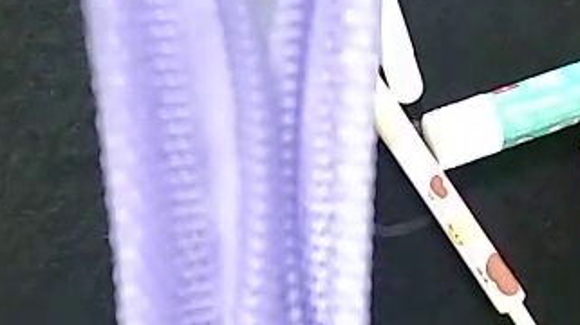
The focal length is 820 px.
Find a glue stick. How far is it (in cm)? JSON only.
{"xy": [481, 125], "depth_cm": 26.5}
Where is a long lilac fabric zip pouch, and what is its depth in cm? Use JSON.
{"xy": [197, 161], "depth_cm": 8.8}
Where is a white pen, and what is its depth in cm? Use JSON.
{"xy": [430, 179], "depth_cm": 27.1}
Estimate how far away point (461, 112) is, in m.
0.27
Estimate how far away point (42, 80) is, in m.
0.26
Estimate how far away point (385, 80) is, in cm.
27.6
